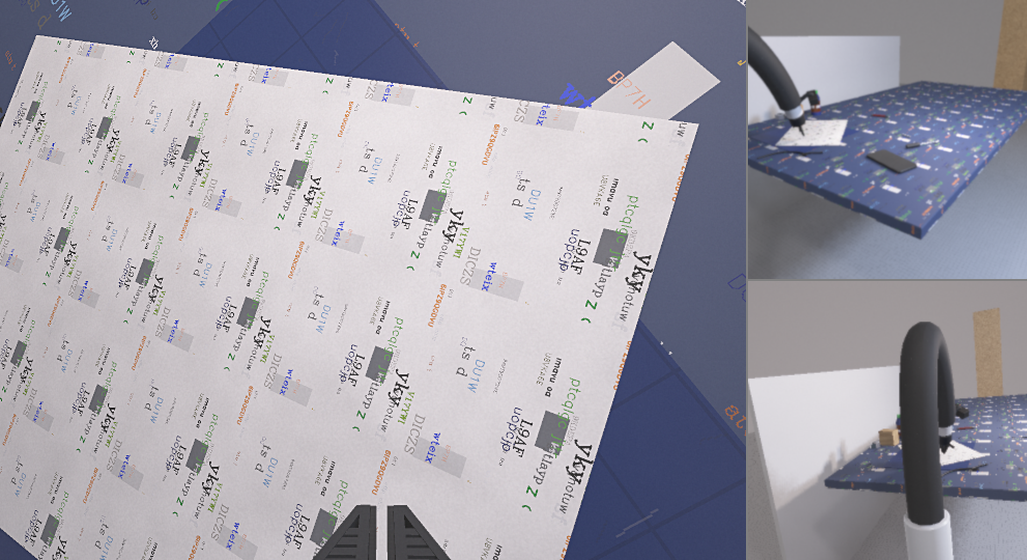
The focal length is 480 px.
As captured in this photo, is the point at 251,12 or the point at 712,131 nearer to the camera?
the point at 712,131

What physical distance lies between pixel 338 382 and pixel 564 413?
2.66 inches

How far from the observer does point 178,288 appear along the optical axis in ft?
0.605

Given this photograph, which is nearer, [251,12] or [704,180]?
[704,180]

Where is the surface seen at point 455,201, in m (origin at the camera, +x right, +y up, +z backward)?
(0.026, 0.025, -0.151)

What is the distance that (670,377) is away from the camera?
0.123 metres

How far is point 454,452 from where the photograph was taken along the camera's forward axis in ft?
0.453

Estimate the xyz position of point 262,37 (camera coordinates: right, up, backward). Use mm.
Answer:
(-45, 97, -191)

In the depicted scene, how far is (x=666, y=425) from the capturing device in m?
0.121

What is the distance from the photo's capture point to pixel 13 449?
7.90 inches

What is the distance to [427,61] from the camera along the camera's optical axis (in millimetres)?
165

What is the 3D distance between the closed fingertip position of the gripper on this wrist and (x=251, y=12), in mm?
192

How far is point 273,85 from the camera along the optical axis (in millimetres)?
185

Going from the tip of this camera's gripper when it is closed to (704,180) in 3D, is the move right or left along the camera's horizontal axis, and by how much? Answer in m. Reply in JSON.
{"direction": "right", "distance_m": 0.087}

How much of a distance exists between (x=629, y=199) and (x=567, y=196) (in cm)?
1.6

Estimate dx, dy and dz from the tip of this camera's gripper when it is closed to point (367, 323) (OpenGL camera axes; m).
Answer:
(-0.004, 0.046, -0.033)

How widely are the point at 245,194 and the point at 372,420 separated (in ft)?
0.312

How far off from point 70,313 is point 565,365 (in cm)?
19.4

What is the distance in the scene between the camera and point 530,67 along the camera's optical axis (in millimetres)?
151

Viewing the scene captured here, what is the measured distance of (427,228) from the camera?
152mm

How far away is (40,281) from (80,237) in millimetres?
29

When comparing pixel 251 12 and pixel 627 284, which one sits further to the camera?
pixel 251 12

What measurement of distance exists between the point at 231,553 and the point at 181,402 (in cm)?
5.4

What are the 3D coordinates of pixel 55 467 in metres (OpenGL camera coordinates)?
(-0.126, -0.075, -0.191)
